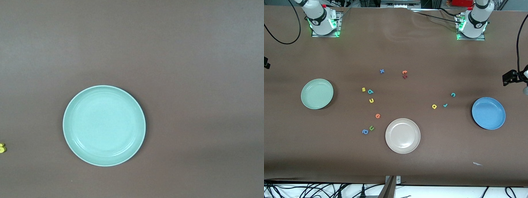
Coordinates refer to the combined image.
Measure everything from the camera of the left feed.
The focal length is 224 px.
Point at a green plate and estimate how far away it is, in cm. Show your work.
Pixel: (104, 125)
Opposite edges: (62, 125), (145, 125)
Size in the image = 145 - 62 = 83 px
Real size ≈ 20.0 cm
Distance from the camera = focal length · real size / size in the image = 224 · 20.0 / 83 = 54.0 cm
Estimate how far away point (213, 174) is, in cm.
58.0
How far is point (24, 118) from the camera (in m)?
0.560
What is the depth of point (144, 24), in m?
0.509
